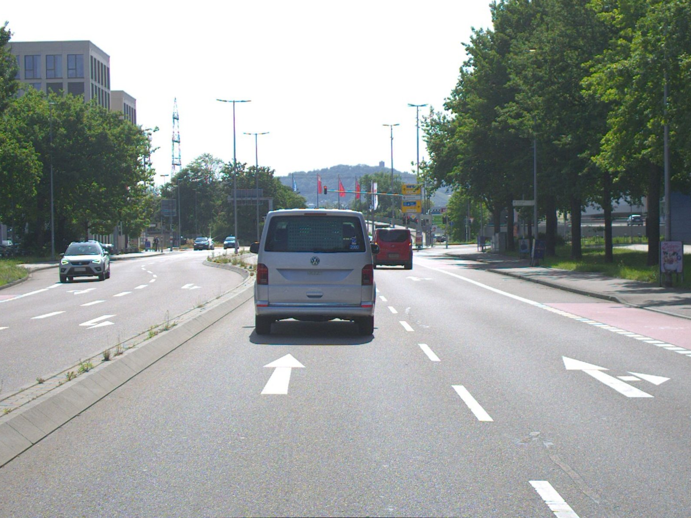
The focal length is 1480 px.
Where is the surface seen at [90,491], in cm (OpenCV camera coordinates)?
(-151, 137, 873)

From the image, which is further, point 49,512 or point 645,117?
point 645,117

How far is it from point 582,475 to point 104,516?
328 cm

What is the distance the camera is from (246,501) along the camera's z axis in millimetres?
8642

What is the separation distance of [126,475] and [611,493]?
3.07m

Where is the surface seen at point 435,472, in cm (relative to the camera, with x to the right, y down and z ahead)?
(59, 139, 975)

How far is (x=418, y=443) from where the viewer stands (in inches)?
438

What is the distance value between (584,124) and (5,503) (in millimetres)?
55175

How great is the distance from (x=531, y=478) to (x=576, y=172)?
200 ft

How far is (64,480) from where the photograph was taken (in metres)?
9.37

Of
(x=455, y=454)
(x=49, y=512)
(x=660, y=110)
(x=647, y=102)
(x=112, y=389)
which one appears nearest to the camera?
(x=49, y=512)

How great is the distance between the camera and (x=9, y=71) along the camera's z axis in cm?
5850

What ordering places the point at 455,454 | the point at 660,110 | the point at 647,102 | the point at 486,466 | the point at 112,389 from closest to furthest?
the point at 486,466
the point at 455,454
the point at 112,389
the point at 660,110
the point at 647,102

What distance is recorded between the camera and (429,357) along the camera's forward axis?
1949 centimetres

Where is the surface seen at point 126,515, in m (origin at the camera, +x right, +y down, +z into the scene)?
(-1.21, 1.41, 8.20)

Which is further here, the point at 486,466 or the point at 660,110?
the point at 660,110

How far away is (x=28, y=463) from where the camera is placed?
9923mm

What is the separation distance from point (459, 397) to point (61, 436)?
4.73 meters

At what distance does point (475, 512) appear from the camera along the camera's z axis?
27.3 ft

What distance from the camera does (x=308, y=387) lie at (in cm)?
1523

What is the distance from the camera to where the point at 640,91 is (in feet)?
131

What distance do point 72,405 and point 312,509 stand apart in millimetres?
4427

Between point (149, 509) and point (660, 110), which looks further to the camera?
point (660, 110)
